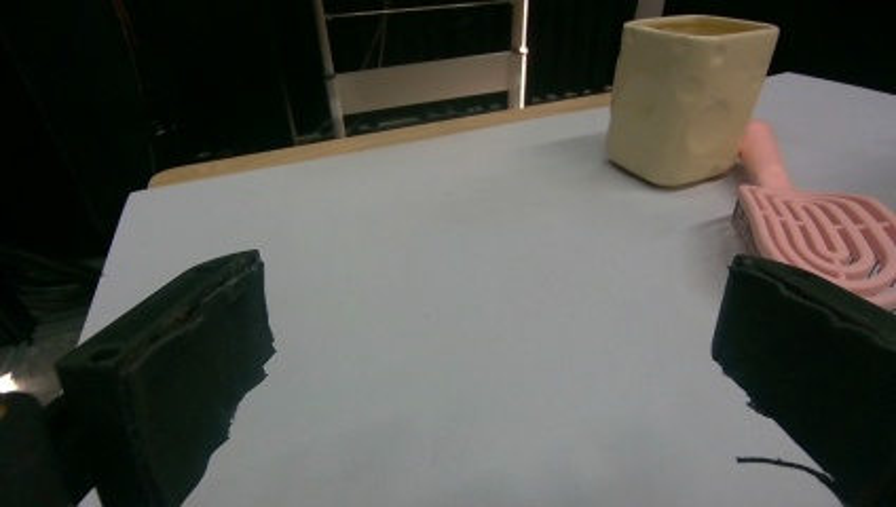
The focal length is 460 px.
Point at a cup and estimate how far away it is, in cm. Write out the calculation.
Location: (696, 58)
Edge pixels: (614, 85), (751, 112)
Size in pixels = √((751 − 614)² + (112 − 85)²) = 140 px
Physical size ≈ 9.8 cm
Distance from the camera = focal length × physical size ÷ size in pixels = 460 × 9.8 ÷ 140 = 32.2 cm
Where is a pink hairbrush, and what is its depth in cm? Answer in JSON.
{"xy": [825, 233], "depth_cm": 24.4}
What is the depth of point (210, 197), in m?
0.36
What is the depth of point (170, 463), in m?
0.06
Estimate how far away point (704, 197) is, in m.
0.34
